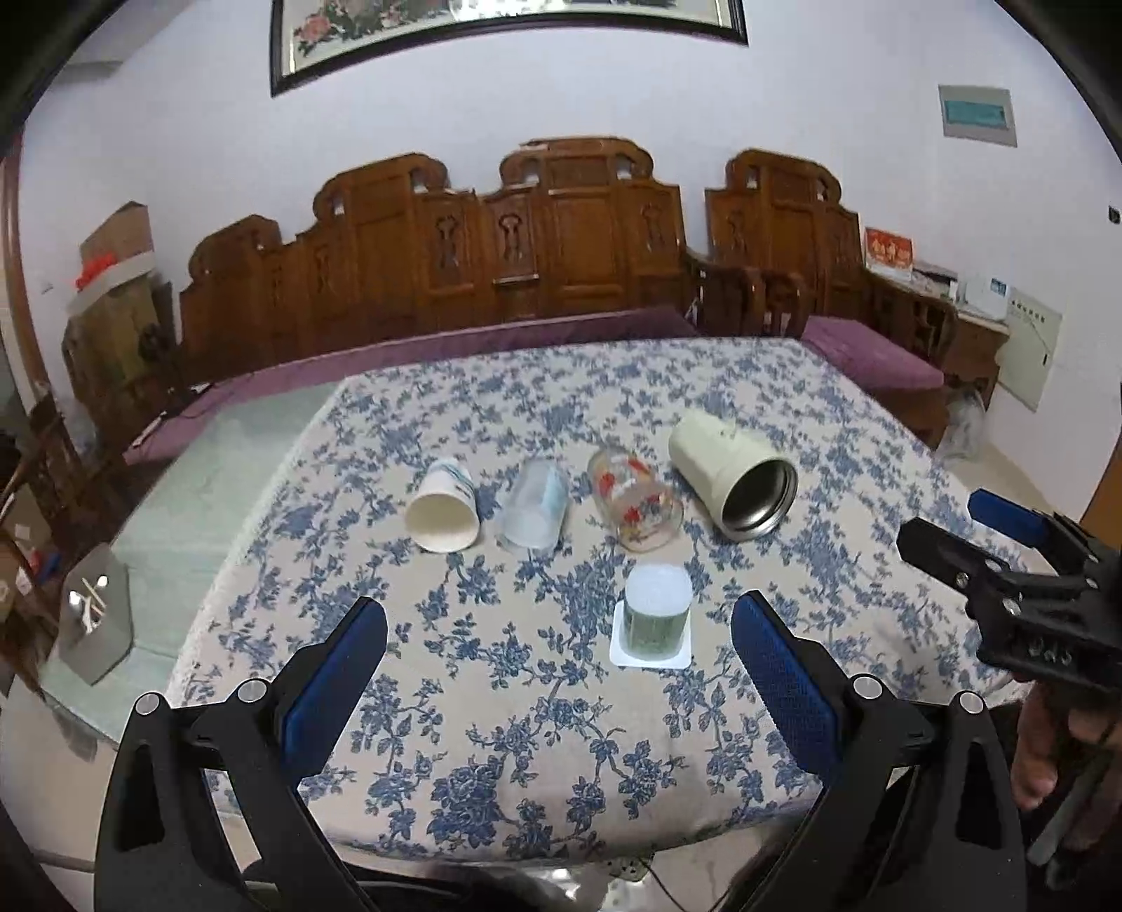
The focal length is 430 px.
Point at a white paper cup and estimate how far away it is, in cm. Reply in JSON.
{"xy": [444, 514], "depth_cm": 39.3}
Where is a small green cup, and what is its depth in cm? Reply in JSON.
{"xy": [658, 614], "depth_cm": 26.9}
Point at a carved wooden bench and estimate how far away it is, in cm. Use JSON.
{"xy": [562, 239], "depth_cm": 131.3}
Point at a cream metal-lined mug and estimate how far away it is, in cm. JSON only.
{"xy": [733, 474], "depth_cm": 35.4}
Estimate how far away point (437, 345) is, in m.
1.27
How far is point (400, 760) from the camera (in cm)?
24.3
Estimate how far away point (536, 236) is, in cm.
130.6
